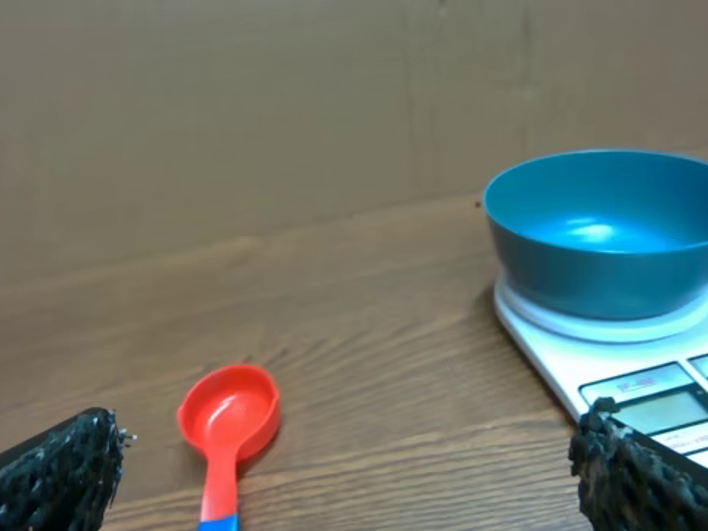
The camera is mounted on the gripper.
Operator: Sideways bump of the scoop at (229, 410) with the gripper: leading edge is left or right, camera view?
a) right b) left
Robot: b
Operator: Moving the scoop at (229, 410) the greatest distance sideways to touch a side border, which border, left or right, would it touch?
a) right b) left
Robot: a
